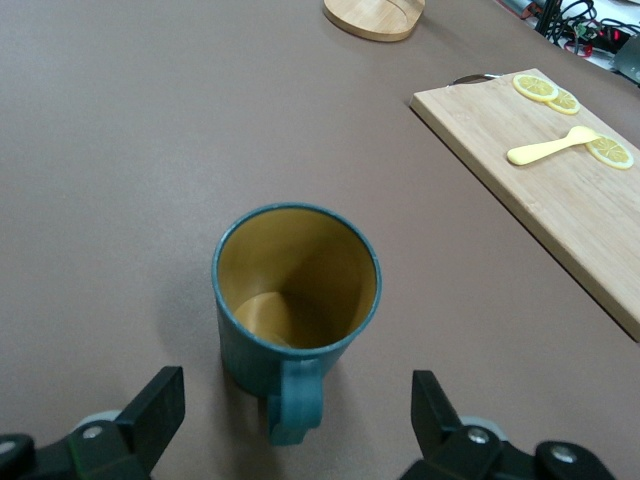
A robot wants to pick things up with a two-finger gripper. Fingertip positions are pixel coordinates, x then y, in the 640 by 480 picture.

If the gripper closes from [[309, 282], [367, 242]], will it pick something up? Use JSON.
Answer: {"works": true}

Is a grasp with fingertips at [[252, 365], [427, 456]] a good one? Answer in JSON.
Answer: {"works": false, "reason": "finger_hits_object"}

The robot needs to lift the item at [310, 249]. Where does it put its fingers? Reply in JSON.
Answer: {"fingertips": [[196, 285], [350, 372]]}

